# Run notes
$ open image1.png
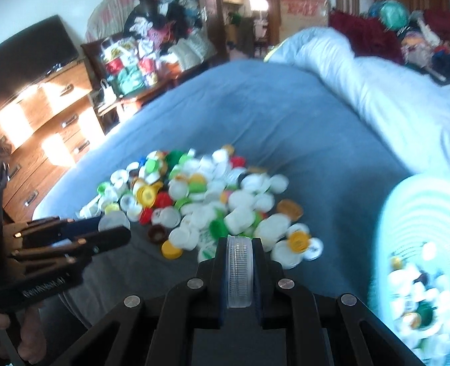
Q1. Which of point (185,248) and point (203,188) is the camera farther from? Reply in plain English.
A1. Point (203,188) is deeper.

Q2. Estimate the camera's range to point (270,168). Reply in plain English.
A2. Point (270,168) sits about 391 mm away.

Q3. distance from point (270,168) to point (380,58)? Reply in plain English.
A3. 1379 mm

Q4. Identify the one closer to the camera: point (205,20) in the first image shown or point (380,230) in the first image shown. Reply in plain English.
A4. Point (380,230) in the first image shown, by the look of it.

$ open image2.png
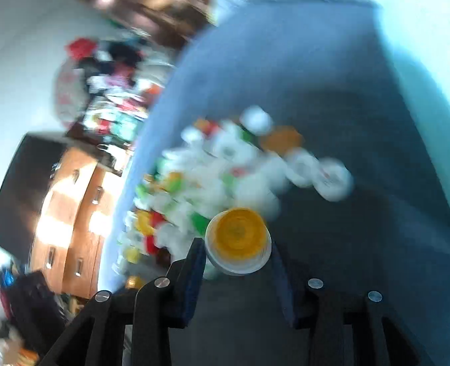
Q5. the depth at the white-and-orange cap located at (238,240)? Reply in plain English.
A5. The white-and-orange cap located at (238,240) sits about 110 mm away.

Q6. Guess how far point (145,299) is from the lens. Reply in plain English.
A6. I'd say 62 mm.

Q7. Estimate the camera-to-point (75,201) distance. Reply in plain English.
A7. 874 mm, roughly.

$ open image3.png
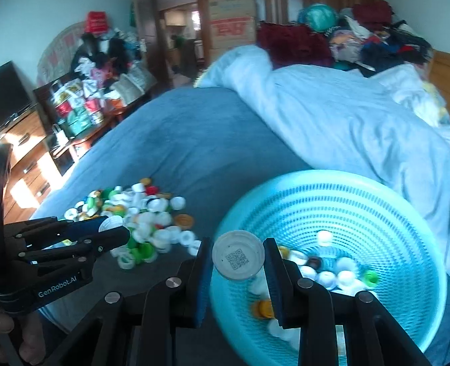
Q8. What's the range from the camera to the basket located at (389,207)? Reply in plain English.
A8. The camera is 277 mm from the basket located at (389,207).

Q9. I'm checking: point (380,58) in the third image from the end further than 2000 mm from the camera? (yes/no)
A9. No.

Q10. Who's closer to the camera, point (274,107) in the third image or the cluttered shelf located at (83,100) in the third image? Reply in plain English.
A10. It looks like point (274,107) in the third image is nearer.

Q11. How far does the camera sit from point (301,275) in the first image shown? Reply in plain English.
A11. Depth: 230 mm.

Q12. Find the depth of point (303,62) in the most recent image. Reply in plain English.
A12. I'd estimate 1256 mm.

